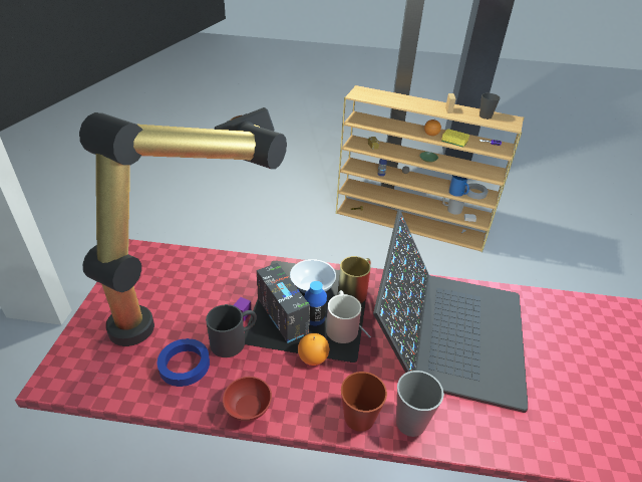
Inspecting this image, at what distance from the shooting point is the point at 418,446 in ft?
3.14

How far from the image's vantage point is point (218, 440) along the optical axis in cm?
177.7

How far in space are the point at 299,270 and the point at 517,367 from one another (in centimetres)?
57.2

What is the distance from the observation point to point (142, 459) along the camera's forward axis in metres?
1.71

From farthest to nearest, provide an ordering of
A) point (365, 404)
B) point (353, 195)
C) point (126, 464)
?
point (353, 195), point (126, 464), point (365, 404)

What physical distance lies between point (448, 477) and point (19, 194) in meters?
1.84

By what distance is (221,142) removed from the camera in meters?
0.98

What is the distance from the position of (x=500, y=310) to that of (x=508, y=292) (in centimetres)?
7.6

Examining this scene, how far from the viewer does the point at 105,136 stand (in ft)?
2.85

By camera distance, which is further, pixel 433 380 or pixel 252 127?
pixel 252 127

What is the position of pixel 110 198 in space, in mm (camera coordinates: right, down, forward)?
(-398, -81, 928)

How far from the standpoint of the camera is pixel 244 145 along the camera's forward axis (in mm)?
1007

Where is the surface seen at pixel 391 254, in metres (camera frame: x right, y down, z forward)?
(0.158, 0.030, 1.093)

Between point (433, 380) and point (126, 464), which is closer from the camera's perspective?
point (433, 380)

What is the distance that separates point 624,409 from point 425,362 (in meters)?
0.42

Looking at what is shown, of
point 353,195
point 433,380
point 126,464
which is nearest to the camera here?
point 433,380

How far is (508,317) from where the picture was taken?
1.21 metres

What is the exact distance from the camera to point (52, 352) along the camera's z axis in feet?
3.57

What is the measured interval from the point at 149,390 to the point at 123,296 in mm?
204

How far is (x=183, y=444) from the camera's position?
176.0 cm

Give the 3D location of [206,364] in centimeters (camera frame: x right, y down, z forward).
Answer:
(-24.7, 26.4, 105.4)

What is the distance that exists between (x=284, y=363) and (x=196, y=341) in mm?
203
